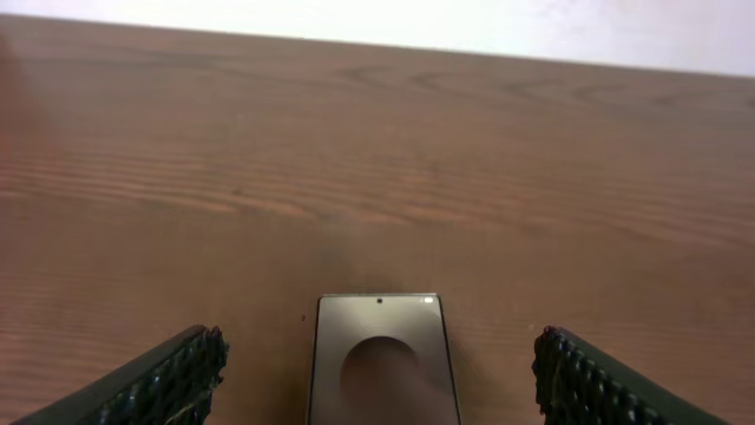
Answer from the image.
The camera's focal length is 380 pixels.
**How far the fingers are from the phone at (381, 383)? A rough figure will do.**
5 in

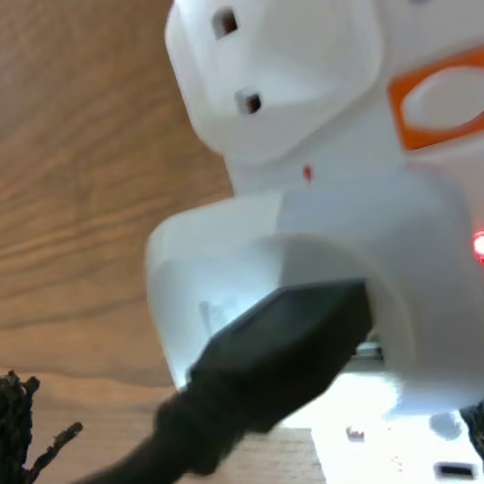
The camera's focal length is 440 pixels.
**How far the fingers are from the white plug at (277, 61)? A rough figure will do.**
3 in

